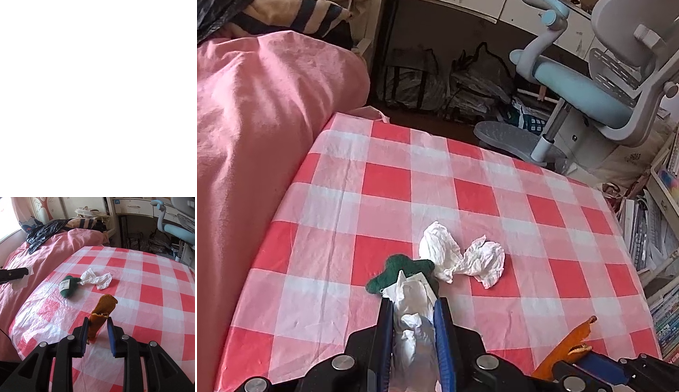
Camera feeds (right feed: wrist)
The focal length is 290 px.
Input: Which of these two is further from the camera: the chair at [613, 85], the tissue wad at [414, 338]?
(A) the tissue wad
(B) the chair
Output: B
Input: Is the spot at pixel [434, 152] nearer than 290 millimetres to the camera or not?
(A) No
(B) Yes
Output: A
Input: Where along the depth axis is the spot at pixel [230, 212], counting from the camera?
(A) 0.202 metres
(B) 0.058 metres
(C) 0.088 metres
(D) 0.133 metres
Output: A
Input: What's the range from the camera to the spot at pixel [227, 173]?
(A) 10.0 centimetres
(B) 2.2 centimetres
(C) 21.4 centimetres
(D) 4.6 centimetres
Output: C
